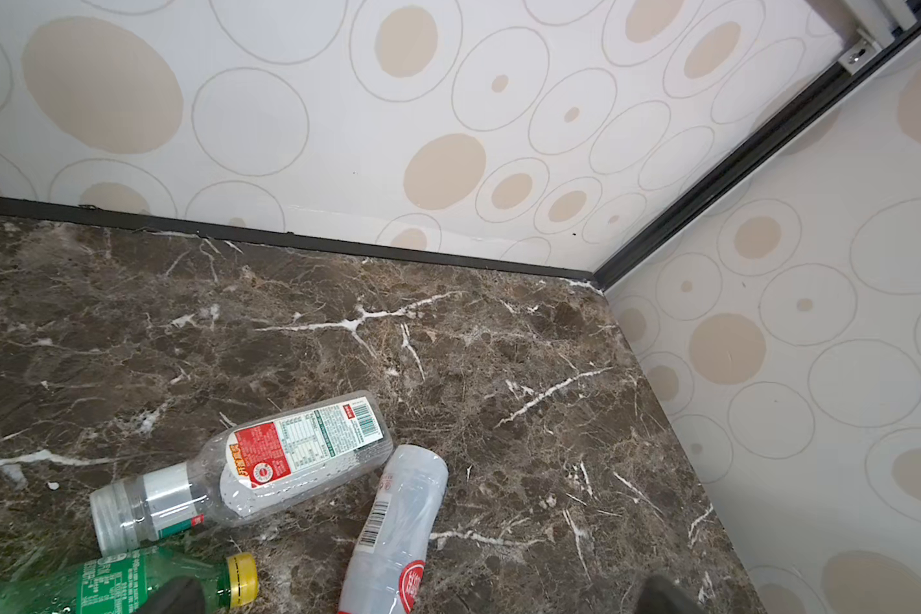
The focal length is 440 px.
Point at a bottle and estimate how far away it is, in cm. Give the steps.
Location: (391, 548)
Opposite edges: (342, 589), (412, 608)
Span in pixels = sqrt((412 - 342)^2 + (608 - 589)^2) = 73 px
Physical span ≈ 5.3 cm
Distance = focal length * physical span / span in pixels = 440 * 5.3 / 73 = 31.9 cm
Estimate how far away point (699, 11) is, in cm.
44.1
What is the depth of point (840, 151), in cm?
56.1
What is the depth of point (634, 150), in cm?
58.8
